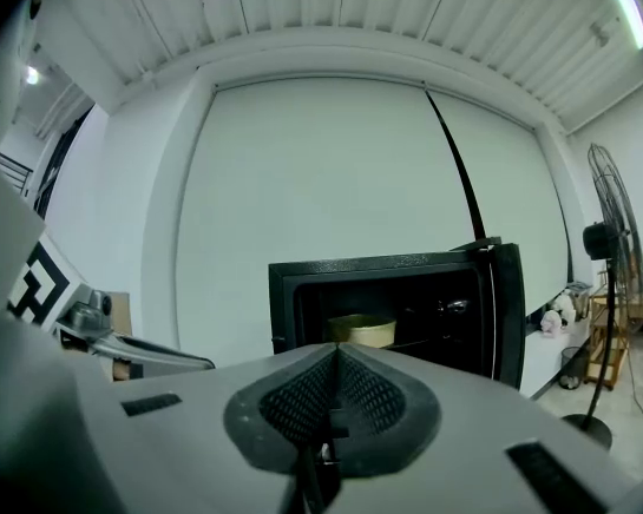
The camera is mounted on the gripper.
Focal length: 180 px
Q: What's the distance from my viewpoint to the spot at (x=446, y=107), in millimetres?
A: Estimated at 1063 millimetres.
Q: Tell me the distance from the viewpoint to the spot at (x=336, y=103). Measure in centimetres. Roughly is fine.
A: Looks like 104 centimetres.
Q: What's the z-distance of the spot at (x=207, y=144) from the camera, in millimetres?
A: It's roughly 995 millimetres from the lens.
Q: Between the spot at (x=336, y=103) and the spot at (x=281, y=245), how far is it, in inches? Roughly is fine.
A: Close to 43 inches.
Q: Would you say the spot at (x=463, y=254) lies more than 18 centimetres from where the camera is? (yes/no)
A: yes
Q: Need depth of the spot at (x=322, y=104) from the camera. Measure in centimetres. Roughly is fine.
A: 104 centimetres from the camera.
